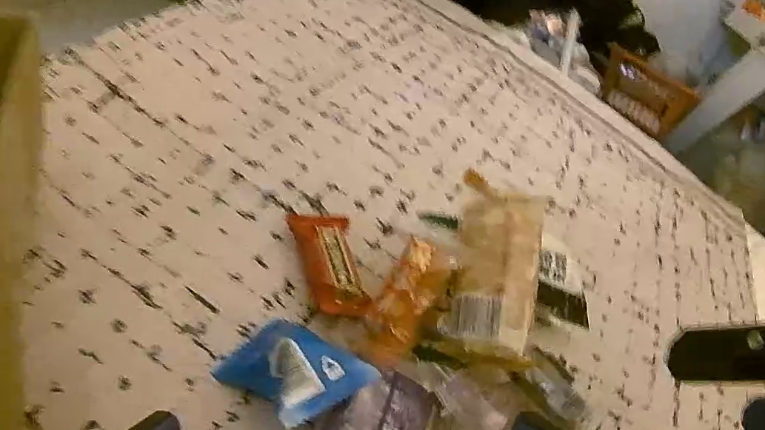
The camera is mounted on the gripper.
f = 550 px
Prompt: how far the orange wrapper at (326, 258) from the orange basket at (643, 95)
Measure in cm.
Response: Somewhere around 56.6cm.

Prompt: I'm curious how wide the orange wrapper at (326, 258) is. Measure in cm.
Response: Maybe 2.5cm.

Prompt: How far does the orange wrapper at (326, 258) lie from the point of view of this shot, in cm?
Response: It's about 27.8cm away.

Prompt: Estimate the distance from the camera to the crinkly blue-and-white snack packet at (286, 365). Measure in cm.
Response: The crinkly blue-and-white snack packet at (286, 365) sits about 21.7cm away.

